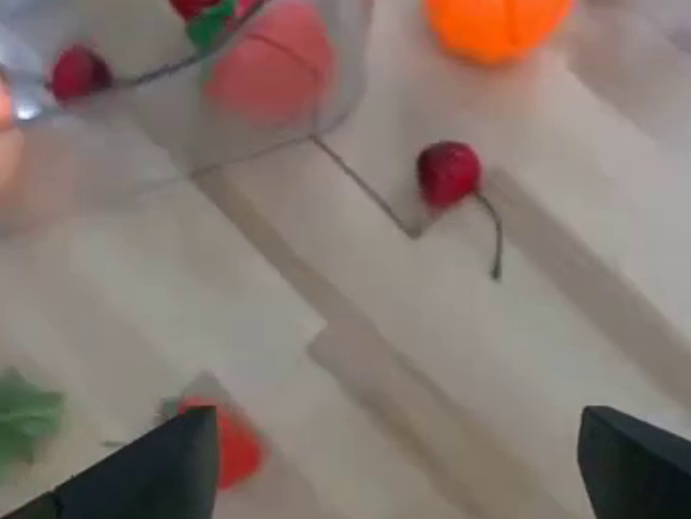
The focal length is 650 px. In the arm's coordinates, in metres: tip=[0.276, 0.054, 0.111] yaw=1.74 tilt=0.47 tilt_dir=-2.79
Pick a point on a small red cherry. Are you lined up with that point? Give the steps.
Small red cherry: at (78, 74)
Spot straight below the gripper: (421, 413)
Gap right in the picture ≈ -0.122 m
Gap up in the picture ≈ 0.121 m
Picture right, in the arm's axes = (cos(yaw), sin(yaw)) = (cos(1.74), sin(1.74)) = (-0.168, 0.986)
Picture up, in the arm's axes = (-sin(yaw), cos(yaw)) = (-0.986, -0.168)
Move = gap right * picture right + gap up * picture up = -0.122 * (-0.168, 0.986) + 0.121 * (-0.986, -0.168) = (-0.099, -0.141) m
Target = tip + move = (0.276, 0.054) + (-0.099, -0.141) = (0.177, -0.087) m
Distance to move = sqrt((-0.099)^2 + (-0.141)^2) = 0.172 m
Lined up (within 0.02 m)? 0.172 >= 0.02, so no
